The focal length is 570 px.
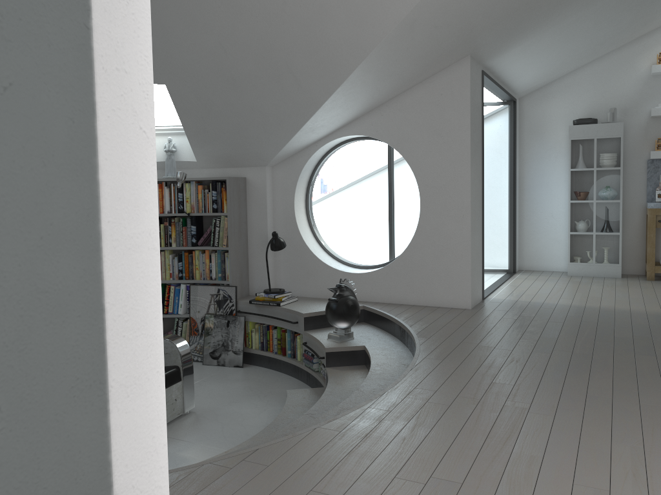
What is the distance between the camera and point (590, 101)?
7724mm

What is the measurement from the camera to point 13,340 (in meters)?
0.97

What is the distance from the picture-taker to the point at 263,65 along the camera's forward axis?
4.90 meters

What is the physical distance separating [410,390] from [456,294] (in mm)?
2465

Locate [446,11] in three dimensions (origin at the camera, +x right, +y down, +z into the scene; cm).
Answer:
(87, -164, 427)

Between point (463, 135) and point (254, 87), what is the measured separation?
6.70 feet

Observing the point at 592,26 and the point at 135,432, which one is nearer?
the point at 135,432

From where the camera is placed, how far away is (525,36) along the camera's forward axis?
5.57 m

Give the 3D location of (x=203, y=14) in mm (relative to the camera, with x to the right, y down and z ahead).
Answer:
(-1002, -1708, 4519)

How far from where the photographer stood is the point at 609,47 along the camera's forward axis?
730 centimetres

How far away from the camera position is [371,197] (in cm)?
2642

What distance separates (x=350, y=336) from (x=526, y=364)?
178cm

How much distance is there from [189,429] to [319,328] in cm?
162

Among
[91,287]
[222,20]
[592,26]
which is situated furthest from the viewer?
[592,26]

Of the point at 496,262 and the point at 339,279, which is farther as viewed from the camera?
the point at 496,262

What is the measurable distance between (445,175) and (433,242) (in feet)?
2.22

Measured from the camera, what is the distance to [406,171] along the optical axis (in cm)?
4296

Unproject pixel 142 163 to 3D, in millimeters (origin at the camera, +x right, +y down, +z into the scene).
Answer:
(-401, -143, 1224)

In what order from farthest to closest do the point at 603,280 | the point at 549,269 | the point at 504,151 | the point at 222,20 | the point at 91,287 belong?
1. the point at 504,151
2. the point at 549,269
3. the point at 603,280
4. the point at 222,20
5. the point at 91,287

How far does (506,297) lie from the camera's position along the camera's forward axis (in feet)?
20.3

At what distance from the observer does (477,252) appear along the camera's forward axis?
5.85m

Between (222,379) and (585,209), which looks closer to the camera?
(222,379)

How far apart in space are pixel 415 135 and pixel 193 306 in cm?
306
